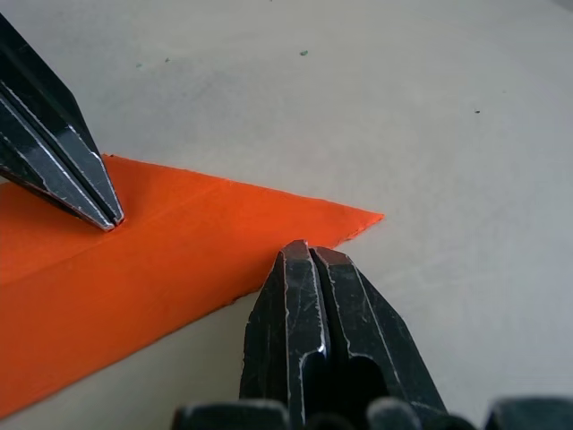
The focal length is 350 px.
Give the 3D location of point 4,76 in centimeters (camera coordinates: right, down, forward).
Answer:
(-7.7, -3.7, 9.4)

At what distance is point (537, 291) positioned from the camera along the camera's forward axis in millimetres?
103

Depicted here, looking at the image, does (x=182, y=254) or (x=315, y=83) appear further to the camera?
(x=315, y=83)

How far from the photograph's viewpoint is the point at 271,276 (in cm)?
7.9

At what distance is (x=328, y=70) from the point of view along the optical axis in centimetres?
16.2

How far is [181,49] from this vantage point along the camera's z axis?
0.555 ft

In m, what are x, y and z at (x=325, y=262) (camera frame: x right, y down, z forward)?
(0.009, 0.012, 0.084)

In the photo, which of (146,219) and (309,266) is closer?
(309,266)

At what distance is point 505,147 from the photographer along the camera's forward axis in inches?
5.33

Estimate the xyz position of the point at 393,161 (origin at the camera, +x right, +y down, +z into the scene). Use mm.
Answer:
(40, -19, 131)

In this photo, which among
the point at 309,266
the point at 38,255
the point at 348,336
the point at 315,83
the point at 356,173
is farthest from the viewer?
the point at 315,83

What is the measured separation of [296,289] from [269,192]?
5.7 centimetres

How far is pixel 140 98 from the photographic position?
14.9 centimetres

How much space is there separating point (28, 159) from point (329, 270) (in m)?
0.085

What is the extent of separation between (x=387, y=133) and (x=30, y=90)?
0.119 meters

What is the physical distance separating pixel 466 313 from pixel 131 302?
0.094 meters

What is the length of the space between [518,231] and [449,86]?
0.246 feet

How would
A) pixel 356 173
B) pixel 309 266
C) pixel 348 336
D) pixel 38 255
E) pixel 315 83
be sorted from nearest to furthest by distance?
pixel 348 336
pixel 309 266
pixel 38 255
pixel 356 173
pixel 315 83

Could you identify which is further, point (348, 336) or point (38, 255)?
point (38, 255)

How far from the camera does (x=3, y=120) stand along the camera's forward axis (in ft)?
0.298

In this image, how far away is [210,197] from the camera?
0.390ft

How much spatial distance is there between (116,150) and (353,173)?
8.9 centimetres

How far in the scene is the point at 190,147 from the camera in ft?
0.436
